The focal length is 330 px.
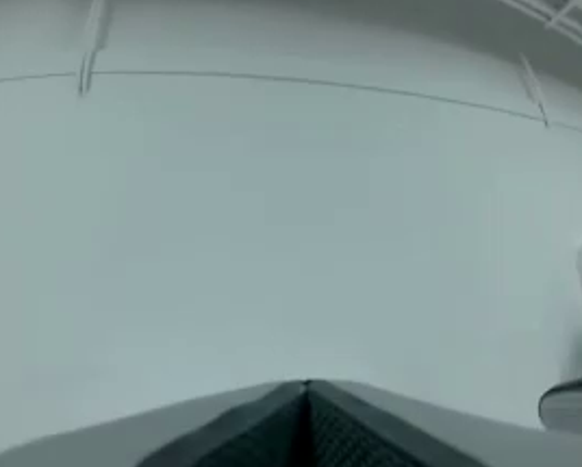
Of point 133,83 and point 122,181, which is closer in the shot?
point 122,181

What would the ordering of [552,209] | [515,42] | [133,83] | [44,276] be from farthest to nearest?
1. [515,42]
2. [552,209]
3. [133,83]
4. [44,276]

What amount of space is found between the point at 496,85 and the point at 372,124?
1025mm

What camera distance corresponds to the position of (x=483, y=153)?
4.734 ft

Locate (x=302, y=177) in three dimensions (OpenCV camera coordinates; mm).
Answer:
(43, -208, 1183)

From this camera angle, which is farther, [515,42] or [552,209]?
[515,42]

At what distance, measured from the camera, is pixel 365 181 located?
1237 mm

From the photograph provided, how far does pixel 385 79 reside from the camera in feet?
4.705

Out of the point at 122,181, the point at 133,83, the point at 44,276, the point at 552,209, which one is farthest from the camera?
the point at 552,209

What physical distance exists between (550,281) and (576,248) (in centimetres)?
35.3

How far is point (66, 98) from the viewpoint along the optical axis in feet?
3.515

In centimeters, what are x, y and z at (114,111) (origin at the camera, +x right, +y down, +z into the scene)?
(-66.6, -45.2, 109.9)

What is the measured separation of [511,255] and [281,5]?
5.425 ft

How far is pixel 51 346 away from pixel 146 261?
398 millimetres

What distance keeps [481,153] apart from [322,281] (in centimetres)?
105.8

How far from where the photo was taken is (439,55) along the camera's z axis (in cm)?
160.1

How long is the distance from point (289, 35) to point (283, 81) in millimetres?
306

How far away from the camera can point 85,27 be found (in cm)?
114.4

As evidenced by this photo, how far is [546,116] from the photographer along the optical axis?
1677 mm

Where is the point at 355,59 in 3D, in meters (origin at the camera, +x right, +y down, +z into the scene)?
(0.304, -0.836, 1.430)

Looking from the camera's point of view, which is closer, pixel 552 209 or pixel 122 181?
pixel 122 181

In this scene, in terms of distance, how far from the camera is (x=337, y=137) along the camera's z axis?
126.8 centimetres

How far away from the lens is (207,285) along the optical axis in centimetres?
100.4
